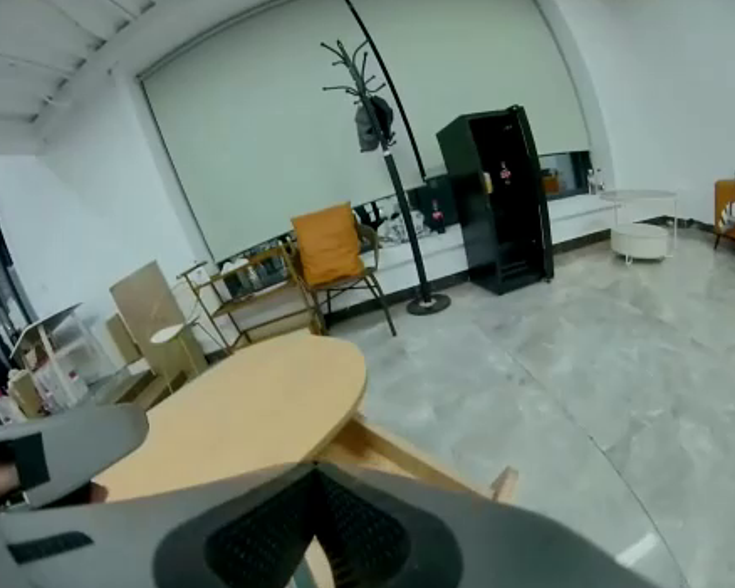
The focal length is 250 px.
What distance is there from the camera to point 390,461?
0.36 m

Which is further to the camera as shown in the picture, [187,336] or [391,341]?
[187,336]

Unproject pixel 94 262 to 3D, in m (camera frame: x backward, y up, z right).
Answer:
(-1.448, 0.383, -2.298)

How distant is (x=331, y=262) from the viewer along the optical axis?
59.87 inches

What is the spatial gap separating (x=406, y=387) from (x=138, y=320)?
85.16 inches

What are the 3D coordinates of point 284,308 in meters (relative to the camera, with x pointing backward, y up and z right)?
(-1.830, -0.099, -0.618)

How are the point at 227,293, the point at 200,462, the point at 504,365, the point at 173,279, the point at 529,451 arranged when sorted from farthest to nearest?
the point at 227,293
the point at 173,279
the point at 504,365
the point at 529,451
the point at 200,462

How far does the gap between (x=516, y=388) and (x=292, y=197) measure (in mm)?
1765

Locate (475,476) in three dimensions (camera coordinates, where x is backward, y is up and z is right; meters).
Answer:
(-0.584, -0.482, 0.321)

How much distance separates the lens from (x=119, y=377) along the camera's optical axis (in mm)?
1515

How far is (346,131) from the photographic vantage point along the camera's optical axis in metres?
1.71

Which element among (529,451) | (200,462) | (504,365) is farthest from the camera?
(504,365)

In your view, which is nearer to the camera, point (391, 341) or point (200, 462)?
point (200, 462)

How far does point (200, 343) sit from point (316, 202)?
147.0cm

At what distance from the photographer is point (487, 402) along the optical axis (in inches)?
32.68

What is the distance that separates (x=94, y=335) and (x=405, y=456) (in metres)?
2.72

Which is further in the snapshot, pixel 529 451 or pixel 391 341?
pixel 391 341

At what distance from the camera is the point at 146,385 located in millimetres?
1493

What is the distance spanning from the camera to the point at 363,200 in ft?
6.08

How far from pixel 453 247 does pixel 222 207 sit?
1.74 meters

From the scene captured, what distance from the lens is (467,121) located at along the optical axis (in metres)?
1.26

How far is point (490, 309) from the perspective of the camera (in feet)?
4.75

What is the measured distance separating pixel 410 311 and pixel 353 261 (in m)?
0.50
